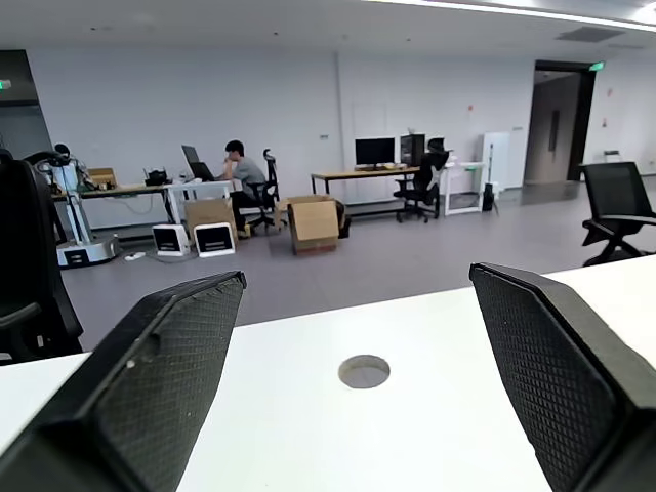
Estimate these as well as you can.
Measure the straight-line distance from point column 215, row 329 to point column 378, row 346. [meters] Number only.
0.320

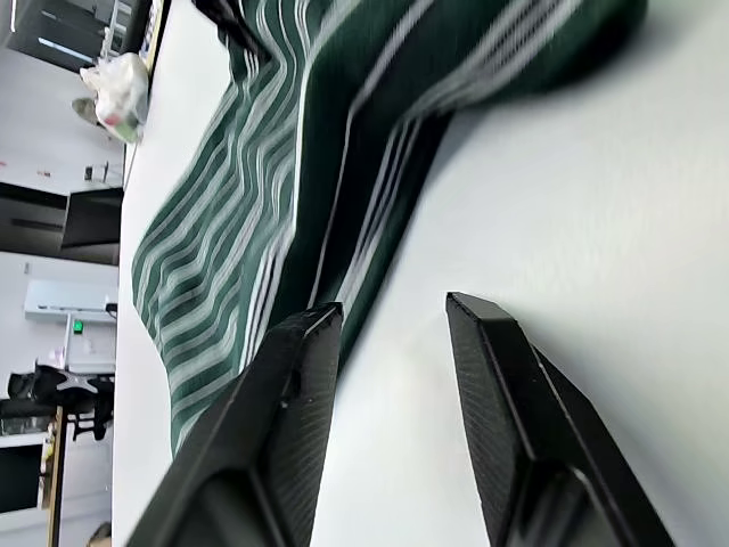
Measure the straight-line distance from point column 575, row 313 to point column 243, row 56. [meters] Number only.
0.294

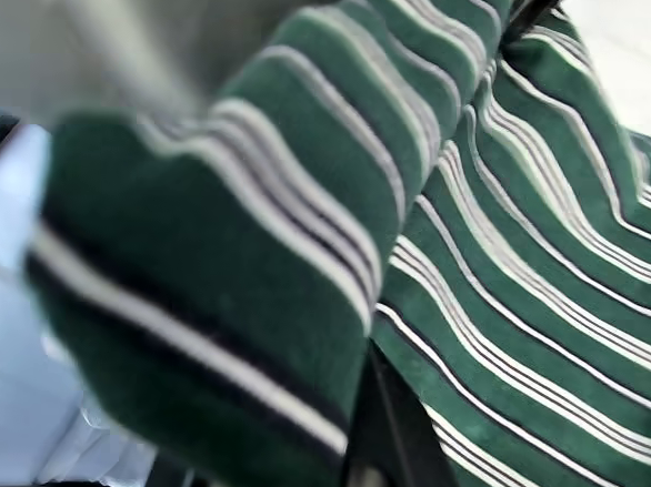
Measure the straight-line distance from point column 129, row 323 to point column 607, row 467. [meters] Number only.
0.157

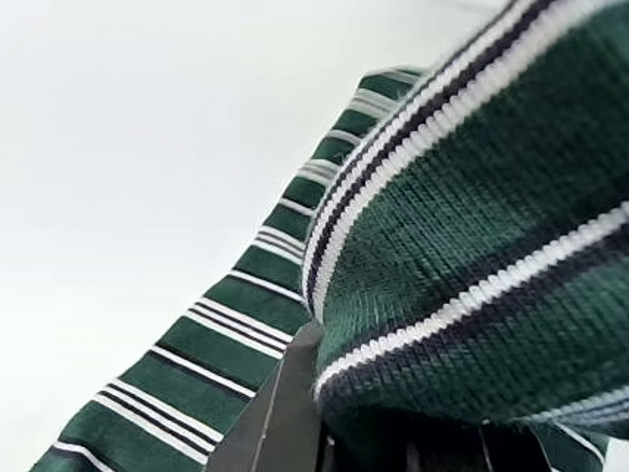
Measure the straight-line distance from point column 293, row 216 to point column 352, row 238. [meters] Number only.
0.161

